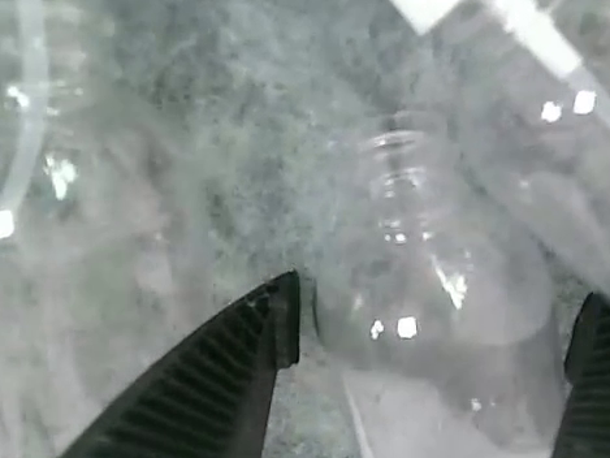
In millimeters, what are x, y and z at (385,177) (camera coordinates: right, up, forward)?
(16, 10, 117)

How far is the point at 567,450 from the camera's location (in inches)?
3.27

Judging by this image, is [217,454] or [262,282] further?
[262,282]

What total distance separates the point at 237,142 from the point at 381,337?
0.053 metres

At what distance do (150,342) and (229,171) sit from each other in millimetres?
51

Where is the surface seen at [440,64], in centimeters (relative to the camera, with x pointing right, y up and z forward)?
(2.5, 3.0, 10.5)

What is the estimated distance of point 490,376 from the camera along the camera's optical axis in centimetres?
13.1

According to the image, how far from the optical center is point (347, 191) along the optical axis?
0.393ft

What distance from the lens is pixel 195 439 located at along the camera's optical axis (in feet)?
0.300

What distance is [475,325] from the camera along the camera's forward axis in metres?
0.128

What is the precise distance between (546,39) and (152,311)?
10.2 centimetres

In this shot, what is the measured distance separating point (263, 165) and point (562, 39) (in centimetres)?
6.1

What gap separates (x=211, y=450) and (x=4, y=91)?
3.08 inches

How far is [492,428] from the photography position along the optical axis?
0.440ft

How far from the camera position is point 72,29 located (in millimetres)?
109

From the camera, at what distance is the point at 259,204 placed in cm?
12.4

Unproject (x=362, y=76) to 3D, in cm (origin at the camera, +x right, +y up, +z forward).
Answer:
(1.1, 2.9, 10.8)

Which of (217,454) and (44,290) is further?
(44,290)

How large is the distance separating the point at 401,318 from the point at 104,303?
0.223 feet

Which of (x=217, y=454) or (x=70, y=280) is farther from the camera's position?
(x=70, y=280)

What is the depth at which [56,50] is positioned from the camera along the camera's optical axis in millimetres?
111
